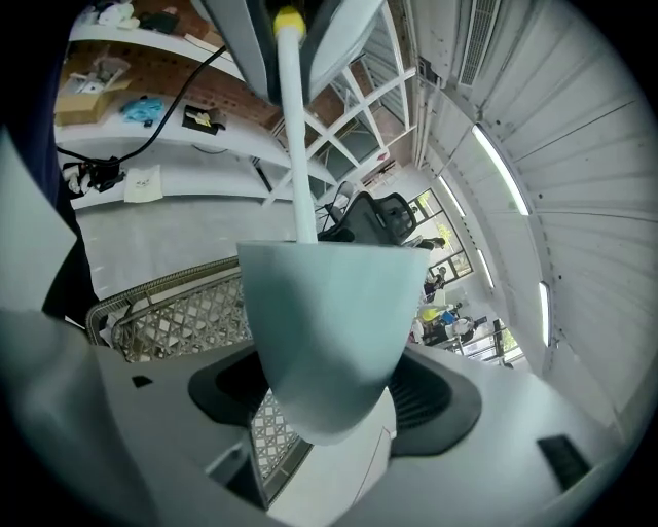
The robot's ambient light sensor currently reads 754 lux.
Query: How far is the cup located at (329,318) from me, looking through this camera?
Result: About 6.0 centimeters.
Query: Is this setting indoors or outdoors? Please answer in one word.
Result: Indoors
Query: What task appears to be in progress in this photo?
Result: The gripper appears to be handling a pale blue-green, cup-shaped container.
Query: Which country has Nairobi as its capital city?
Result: Kenya
Query: Tell me which of the point at (209,208) and the point at (226,272) is more distant from the lens.
Result: The point at (209,208).
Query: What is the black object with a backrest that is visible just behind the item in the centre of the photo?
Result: It is a black office chair.
Query: Could you work out the distance between the cup located at (329,318) and the point at (377,225)?
Result: About 93.8 centimeters.
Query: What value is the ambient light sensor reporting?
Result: 754 lux
Query: depth check: the point at (431,141) vs the point at (377,225), which is farther
Result: The point at (431,141).
